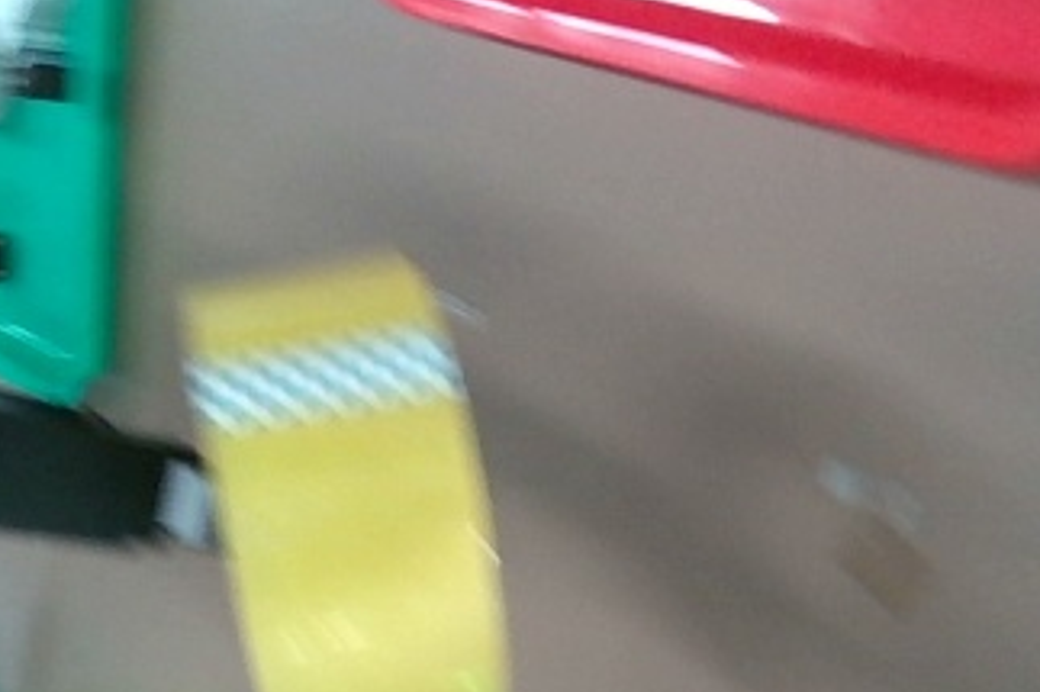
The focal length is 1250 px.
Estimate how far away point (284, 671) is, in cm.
26.4
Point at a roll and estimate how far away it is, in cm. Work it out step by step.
Pixel: (346, 513)
Edge pixels: (225, 538), (483, 483)
Size in pixels = √((483 - 225)² + (538 - 483)²) = 264 px
Real size ≈ 5.6 cm
Distance from the camera = focal length · real size / size in pixels = 1250 · 5.6 / 264 = 26.5 cm
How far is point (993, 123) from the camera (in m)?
0.344
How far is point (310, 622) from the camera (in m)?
0.263
